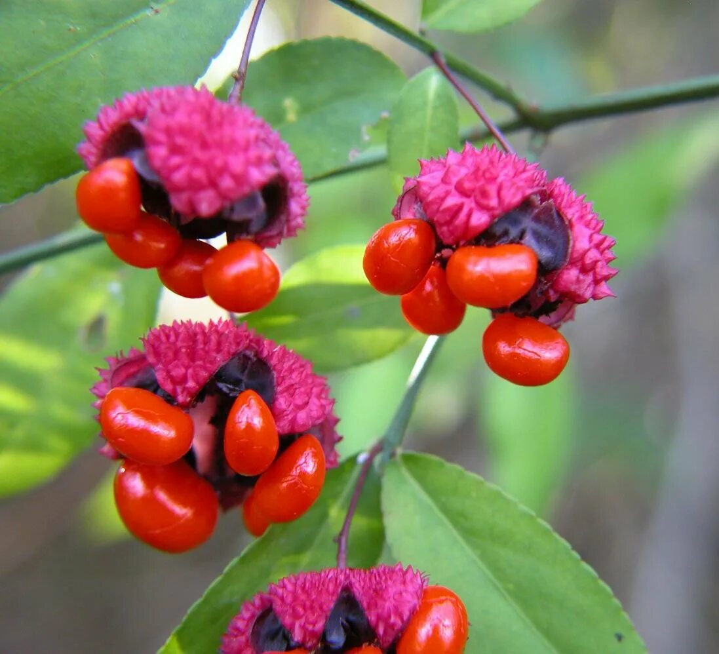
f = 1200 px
Distance (the glossy red seed at pixel (x=166, y=504), the pink spiky seed capsule at pixel (x=213, y=402)) ... 1 centimeter.
measured distance the spiky pink husk at pixel (x=202, y=153) to the red seed at pixel (x=145, y=426) ... 2 centimeters.
d(the surface at (x=361, y=353), the surface at (x=178, y=25)) ... 3 centimeters.
